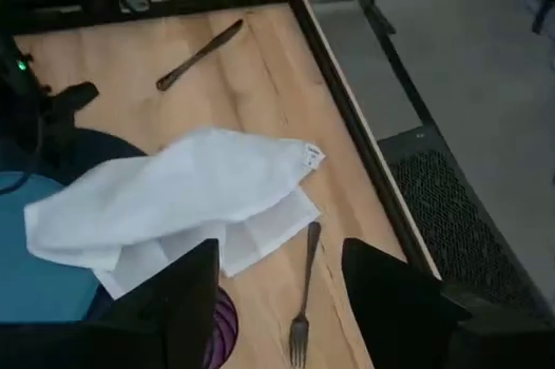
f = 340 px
| the fork near (300, 328) L/R | right |
| gripper line to the fork near (300, 328), vertical (wrist cam) | 28.8 centimetres down |
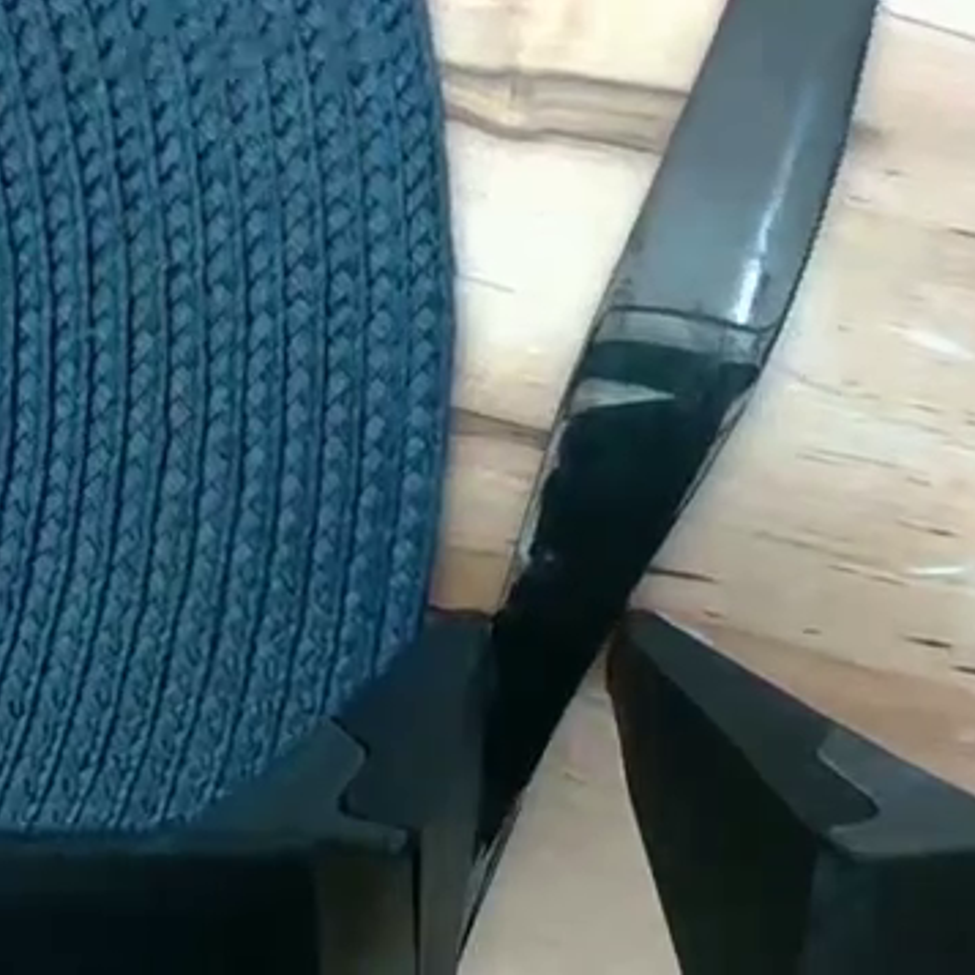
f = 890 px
| the knife near (675, 350) L/R | right |
| gripper line to the knife near (675, 350), vertical (wrist cam) | 3.4 centimetres up |
